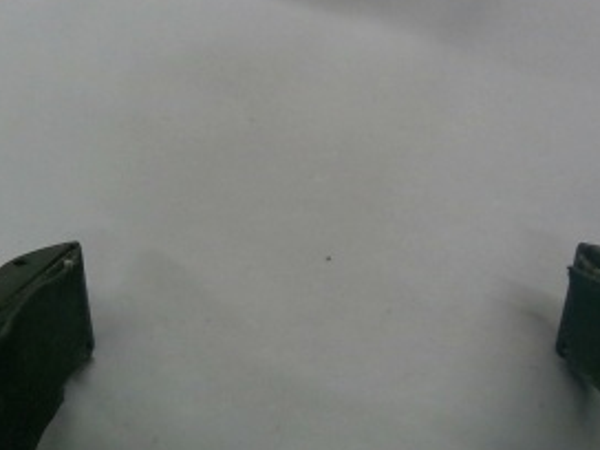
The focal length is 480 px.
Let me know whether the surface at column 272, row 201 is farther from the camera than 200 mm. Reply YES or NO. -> NO
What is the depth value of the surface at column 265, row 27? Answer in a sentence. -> That's 139 mm.
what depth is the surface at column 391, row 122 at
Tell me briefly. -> Close to 125 mm.
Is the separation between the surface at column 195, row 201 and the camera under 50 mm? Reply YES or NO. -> NO
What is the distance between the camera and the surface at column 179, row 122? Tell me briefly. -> Around 121 mm.
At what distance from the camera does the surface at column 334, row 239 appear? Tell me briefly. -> Around 108 mm.
